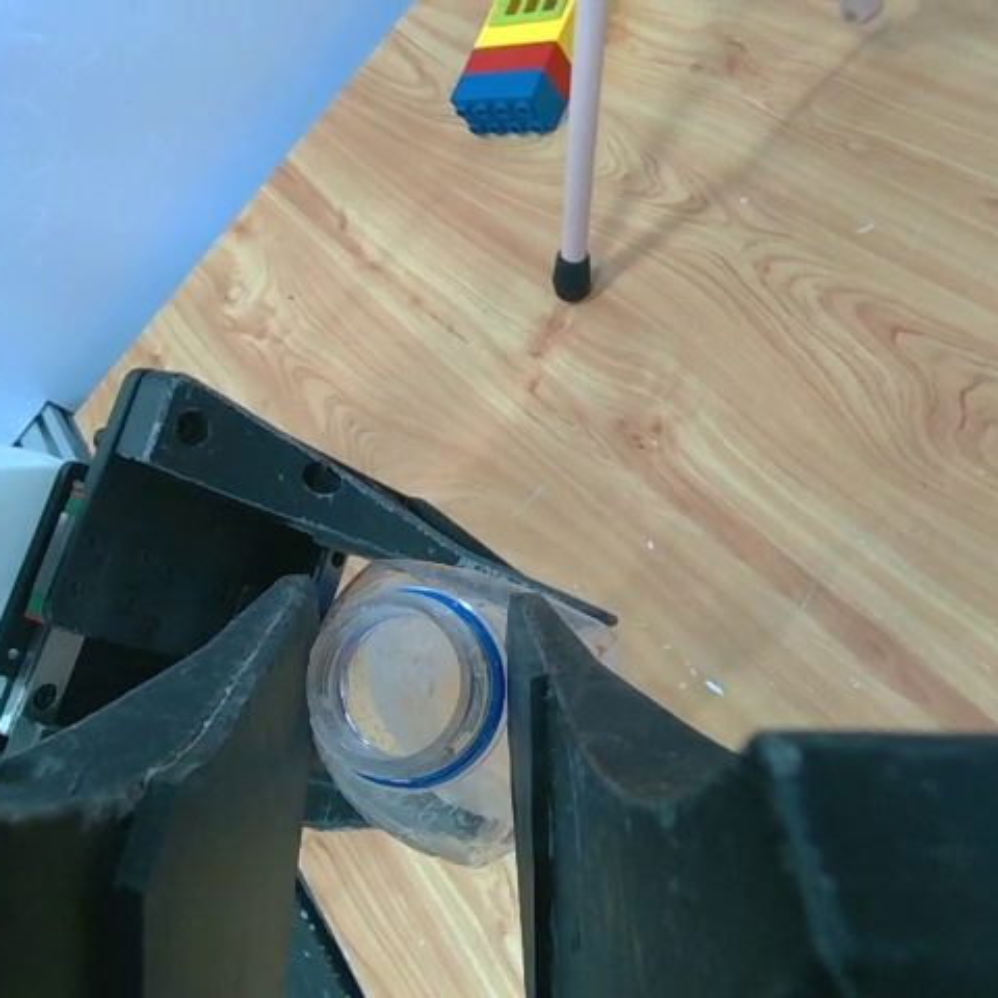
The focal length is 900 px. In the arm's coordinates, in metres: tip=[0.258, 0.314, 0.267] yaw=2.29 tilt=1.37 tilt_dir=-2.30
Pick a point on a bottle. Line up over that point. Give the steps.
Bottle: pixel (404, 680)
Going straight down, the gripper lands at: (412, 601)
Offset right in the image: about 0.003 m
Offset up in the image: about -0.016 m
Image right, in the arm's axes = (cos(yaw), sin(yaw)) = (cos(2.29), sin(2.29)) = (-0.659, 0.752)
Image up, in the arm's axes = (-sin(yaw), cos(yaw)) = (-0.752, -0.659)
Move = offset right * image right + offset up * image up = 0.003 * (-0.659, 0.752) + (-0.016) * (-0.752, -0.659) = (0.010, 0.013) m
Goal = tip + move = (0.258, 0.314) + (0.010, 0.013) = (0.268, 0.327) m
Distance to move = sqrt(0.010^2 + 0.013^2) = 0.016 m
Lined up before the move (within 0.02 m)? 0.016 < 0.02, so yes
